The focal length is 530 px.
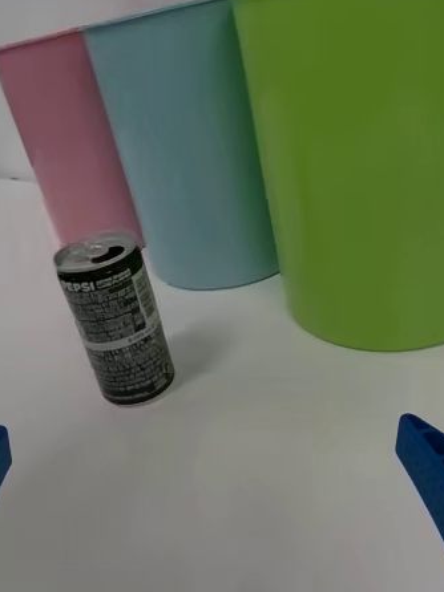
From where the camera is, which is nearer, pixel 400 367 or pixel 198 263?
pixel 400 367

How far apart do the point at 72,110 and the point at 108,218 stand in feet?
0.36

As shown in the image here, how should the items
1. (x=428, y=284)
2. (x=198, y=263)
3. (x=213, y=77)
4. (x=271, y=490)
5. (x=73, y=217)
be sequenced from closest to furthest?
(x=271, y=490) < (x=428, y=284) < (x=213, y=77) < (x=198, y=263) < (x=73, y=217)

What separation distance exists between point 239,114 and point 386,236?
153 mm

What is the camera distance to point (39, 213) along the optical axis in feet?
2.47

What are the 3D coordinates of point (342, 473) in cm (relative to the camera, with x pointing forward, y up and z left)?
(26.5, -8.9, -6.0)

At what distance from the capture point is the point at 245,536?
24.3 cm

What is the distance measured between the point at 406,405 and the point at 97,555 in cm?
18.1

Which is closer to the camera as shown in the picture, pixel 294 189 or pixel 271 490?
pixel 271 490

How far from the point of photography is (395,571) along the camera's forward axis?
21.8 cm

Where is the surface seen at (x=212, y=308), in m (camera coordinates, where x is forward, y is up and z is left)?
(0.429, -0.010, 0.008)

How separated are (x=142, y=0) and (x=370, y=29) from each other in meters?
0.39

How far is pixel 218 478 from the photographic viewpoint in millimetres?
276

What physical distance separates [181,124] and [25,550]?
29.0cm

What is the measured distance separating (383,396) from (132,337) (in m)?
0.15

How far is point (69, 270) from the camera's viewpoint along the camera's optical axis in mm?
294

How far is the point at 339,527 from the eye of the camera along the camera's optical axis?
23.9 cm

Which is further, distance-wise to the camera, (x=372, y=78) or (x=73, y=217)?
(x=73, y=217)

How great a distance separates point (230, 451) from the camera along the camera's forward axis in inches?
11.45

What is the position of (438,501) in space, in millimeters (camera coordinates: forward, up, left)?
(122, -47, -49)

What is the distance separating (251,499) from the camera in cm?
26.1

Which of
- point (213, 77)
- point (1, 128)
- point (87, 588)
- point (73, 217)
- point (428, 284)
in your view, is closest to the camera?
point (87, 588)

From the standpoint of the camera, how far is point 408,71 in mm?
251
